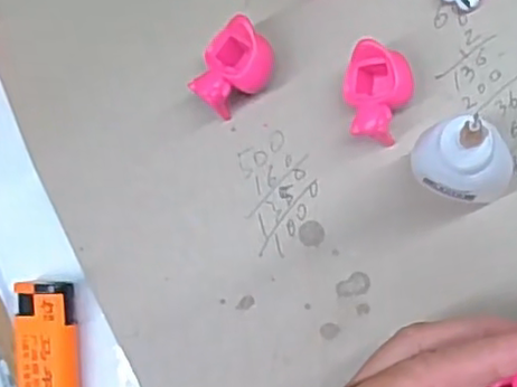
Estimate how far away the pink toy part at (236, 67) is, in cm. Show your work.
Edges: (262, 35), (202, 100)
Actual size ≈ 3.4 cm
Apparent size = √((262 − 202)² + (100 − 35)²) = 88 px
Focal length ≈ 720 px
Distance = focal length × actual size ÷ apparent size = 720 × 3.4 ÷ 88 = 27.8 cm
